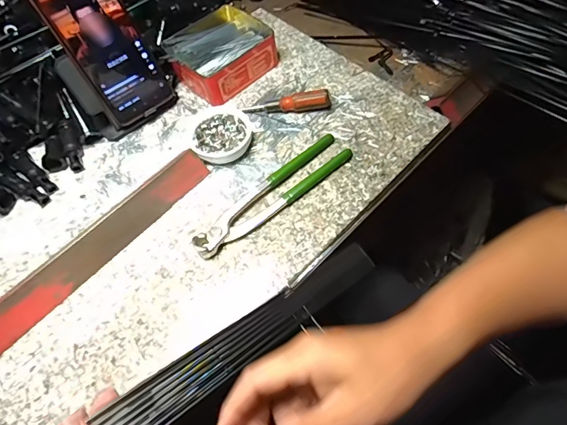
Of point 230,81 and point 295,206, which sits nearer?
point 295,206

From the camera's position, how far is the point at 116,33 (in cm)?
46.6

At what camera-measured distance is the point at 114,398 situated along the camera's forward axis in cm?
30.1

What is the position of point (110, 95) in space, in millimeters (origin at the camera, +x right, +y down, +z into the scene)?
(-198, -136, 489)

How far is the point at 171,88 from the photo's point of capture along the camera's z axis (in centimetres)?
54.0

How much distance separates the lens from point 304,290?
1.213 ft

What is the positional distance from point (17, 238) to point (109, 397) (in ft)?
0.831

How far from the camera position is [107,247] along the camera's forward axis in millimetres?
440

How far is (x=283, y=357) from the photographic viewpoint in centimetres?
26.0

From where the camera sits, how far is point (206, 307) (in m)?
0.403

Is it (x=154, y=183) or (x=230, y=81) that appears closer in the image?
(x=154, y=183)

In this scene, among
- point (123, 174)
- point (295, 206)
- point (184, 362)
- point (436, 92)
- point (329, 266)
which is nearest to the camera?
point (184, 362)

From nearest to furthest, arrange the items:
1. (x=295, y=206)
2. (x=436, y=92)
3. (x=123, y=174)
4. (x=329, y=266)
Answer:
(x=329, y=266) → (x=295, y=206) → (x=123, y=174) → (x=436, y=92)

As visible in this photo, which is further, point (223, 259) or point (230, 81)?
point (230, 81)

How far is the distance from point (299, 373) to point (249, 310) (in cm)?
15.2

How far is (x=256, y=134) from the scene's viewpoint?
506mm

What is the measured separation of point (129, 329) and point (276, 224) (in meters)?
0.170

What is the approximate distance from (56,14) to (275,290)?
1.177 ft

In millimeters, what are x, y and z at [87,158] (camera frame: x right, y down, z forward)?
(-232, -65, 512)

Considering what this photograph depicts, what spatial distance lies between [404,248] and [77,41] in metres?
0.729

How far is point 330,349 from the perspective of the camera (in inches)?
9.94

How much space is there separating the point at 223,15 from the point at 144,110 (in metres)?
0.185

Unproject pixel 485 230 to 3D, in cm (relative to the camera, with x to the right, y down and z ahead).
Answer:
(45.7, 4.1, 88.8)
